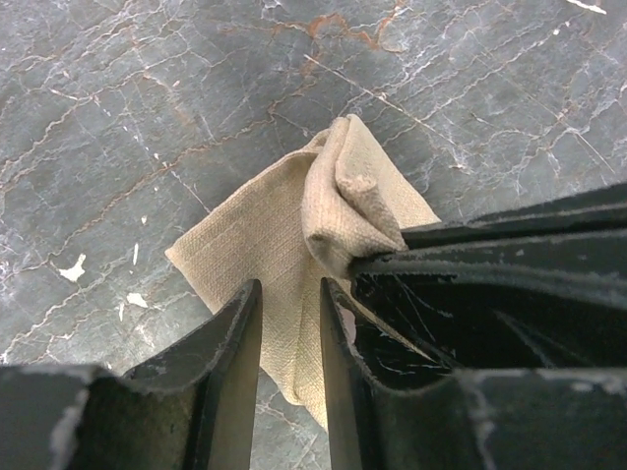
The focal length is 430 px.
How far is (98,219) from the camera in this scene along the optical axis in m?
0.15

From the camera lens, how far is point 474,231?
82mm

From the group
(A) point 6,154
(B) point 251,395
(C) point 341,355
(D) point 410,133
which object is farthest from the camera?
(D) point 410,133

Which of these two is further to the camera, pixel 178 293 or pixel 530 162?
pixel 530 162

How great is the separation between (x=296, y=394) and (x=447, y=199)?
0.334 feet

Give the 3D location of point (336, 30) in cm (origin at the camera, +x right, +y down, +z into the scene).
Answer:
(0.9, -8.4, 17.4)

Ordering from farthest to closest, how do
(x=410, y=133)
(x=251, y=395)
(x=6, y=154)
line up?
(x=410, y=133) → (x=6, y=154) → (x=251, y=395)

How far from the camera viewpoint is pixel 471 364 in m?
0.09

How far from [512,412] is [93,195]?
15.9cm

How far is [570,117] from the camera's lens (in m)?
0.20

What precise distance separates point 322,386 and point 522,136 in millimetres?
138

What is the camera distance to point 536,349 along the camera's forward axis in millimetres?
72

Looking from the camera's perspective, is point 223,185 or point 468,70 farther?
point 468,70

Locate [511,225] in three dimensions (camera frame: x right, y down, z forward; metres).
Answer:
(0.035, -0.002, 0.076)

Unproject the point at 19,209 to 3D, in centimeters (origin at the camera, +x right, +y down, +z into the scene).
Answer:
(-10.7, -0.9, 14.9)

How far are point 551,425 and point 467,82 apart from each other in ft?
0.59

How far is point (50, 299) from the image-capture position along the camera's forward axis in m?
0.15

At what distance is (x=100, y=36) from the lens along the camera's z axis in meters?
0.15

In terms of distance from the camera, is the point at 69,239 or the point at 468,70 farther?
the point at 468,70

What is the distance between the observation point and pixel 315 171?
4.11 inches

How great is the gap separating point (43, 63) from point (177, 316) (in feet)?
0.35

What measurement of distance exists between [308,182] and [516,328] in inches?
2.13

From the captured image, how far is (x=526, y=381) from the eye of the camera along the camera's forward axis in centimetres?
3.4
